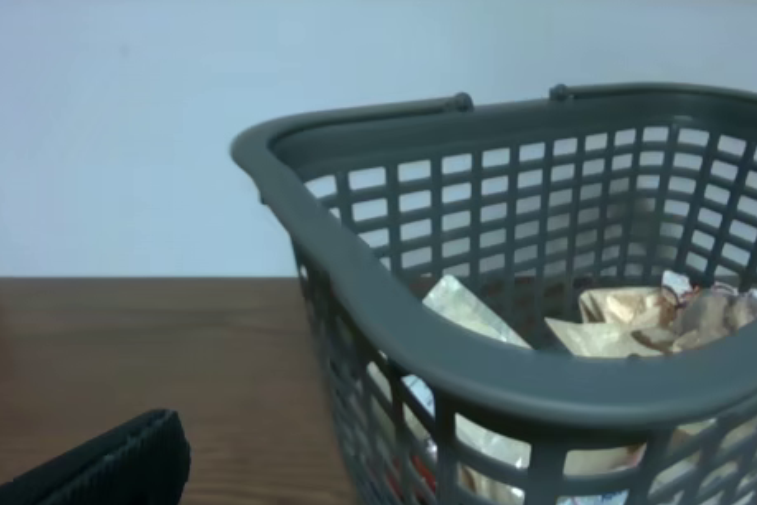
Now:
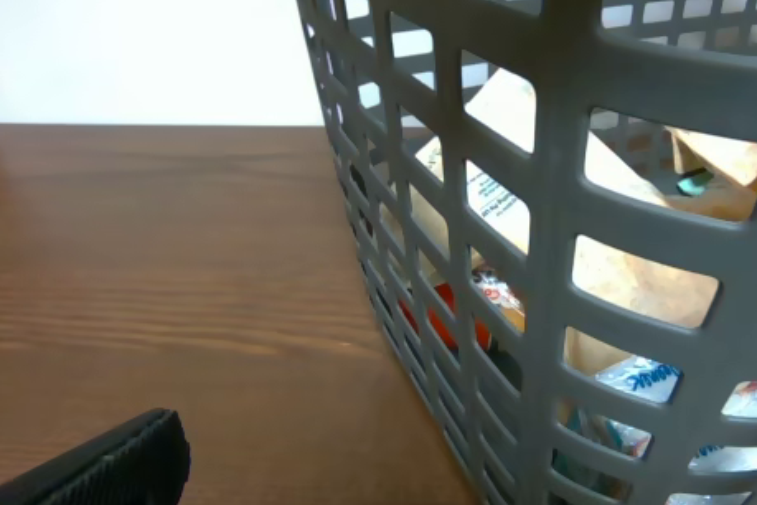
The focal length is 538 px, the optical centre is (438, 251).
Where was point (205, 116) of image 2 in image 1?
[192, 268]
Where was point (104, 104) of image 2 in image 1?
[102, 260]
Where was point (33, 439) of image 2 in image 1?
out of view
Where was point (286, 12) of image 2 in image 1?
hidden
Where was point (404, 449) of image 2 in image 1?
out of view
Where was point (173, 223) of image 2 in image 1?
[171, 380]
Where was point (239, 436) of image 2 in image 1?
out of view
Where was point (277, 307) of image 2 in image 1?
[266, 461]
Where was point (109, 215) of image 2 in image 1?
[113, 373]
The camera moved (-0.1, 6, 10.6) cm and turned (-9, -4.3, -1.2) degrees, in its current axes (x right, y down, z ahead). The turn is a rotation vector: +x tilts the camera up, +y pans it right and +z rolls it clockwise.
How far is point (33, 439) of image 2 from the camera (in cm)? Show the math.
In image 1: out of view, so can't triangulate
Estimated depth ~ 27.8 cm
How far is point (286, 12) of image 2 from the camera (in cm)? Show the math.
In image 1: hidden, so can't triangulate
Estimated depth ~ 54.1 cm
